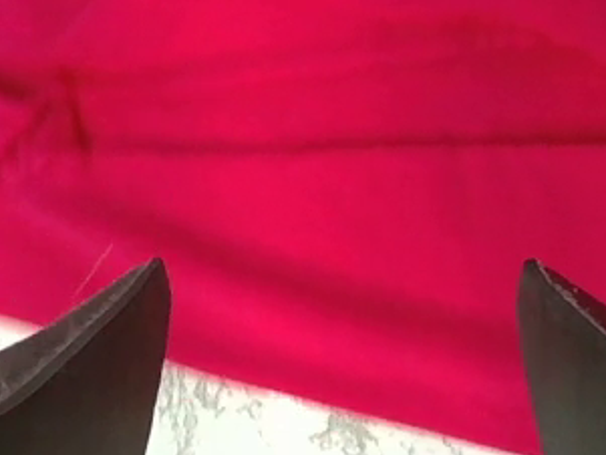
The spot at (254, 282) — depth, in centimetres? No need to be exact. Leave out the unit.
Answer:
34
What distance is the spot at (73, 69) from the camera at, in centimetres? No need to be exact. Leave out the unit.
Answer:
37
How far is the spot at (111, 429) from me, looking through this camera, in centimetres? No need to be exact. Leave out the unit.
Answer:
12
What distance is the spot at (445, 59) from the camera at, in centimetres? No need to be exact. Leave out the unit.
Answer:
28
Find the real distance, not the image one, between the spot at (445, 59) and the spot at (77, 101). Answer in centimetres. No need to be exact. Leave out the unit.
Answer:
19
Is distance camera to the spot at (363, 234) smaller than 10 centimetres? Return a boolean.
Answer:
False
